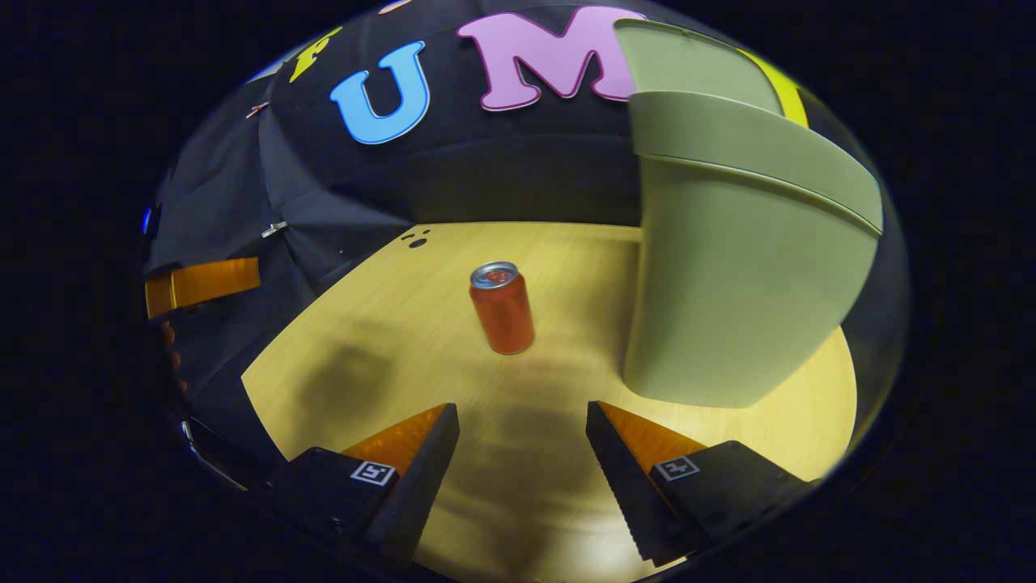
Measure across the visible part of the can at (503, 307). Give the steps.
Physical size ≈ 5.7 cm
Opposite edges: (476, 313), (528, 302)
Size in pixels = sqrt((528 - 476)^2 + (313 - 302)^2) = 53 px
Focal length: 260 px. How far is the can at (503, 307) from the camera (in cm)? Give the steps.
Distance from the camera = focal length * physical size / size in pixels = 260 * 5.7 / 53 = 28.0 cm
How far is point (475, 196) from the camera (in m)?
0.584
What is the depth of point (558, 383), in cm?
27.1
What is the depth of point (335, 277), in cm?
80.8
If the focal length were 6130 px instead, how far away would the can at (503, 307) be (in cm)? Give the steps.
Distance from the camera = focal length * physical size / size in pixels = 6130 * 5.7 / 53 = 659.3 cm
